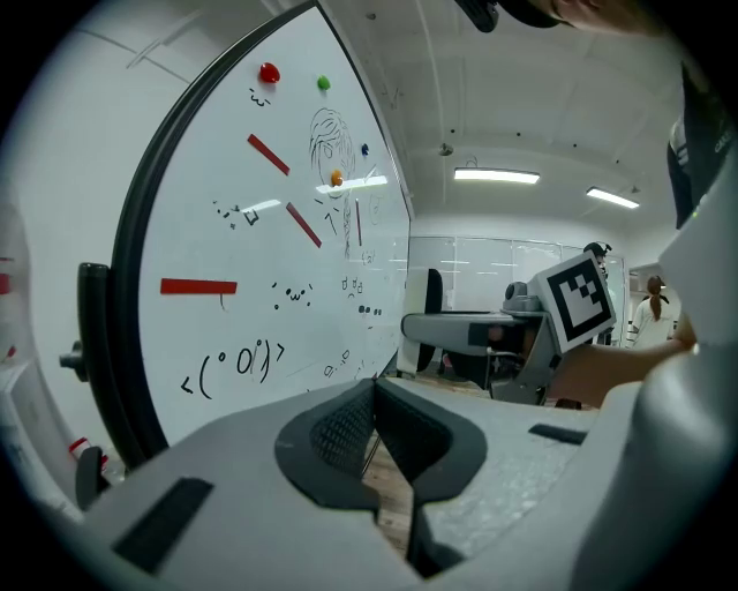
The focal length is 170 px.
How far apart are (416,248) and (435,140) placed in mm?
1878

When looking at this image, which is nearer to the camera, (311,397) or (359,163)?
(311,397)

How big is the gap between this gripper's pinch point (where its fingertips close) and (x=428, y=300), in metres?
0.090

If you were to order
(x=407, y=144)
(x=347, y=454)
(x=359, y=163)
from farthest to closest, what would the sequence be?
(x=407, y=144) > (x=359, y=163) > (x=347, y=454)

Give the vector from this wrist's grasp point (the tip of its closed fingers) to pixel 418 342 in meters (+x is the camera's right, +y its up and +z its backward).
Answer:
(0.039, 0.006, -0.053)

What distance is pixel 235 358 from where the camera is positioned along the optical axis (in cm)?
13.5

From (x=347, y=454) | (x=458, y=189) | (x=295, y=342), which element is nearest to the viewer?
(x=347, y=454)

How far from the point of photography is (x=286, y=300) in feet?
0.650

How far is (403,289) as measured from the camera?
1025 millimetres

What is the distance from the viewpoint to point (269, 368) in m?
0.173

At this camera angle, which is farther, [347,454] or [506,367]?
[506,367]

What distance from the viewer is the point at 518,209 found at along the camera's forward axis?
8.457 feet

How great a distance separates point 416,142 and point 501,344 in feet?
10.761

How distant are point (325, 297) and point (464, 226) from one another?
135.28 inches

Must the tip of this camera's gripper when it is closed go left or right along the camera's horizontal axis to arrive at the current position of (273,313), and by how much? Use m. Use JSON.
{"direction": "left", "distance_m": 0.116}

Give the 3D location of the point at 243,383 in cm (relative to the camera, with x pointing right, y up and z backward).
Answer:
(-12.6, -9.0, -14.1)

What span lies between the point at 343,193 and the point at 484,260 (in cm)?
330.0

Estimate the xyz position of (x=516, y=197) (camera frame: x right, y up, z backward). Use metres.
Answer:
(2.798, 1.851, -2.511)

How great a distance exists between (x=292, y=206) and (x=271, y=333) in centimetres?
15.3

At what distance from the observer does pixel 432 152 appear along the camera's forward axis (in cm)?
228.2

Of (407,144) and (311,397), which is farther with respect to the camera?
(407,144)

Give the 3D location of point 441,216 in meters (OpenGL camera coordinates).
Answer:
(1.348, 1.483, -3.025)

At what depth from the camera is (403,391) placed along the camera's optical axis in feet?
0.283

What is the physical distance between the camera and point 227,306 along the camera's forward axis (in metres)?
0.129

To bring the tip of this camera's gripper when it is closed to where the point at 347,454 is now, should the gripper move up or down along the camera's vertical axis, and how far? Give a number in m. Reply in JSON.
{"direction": "down", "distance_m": 0.030}

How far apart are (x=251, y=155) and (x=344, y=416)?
0.228m

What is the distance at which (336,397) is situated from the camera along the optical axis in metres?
0.081
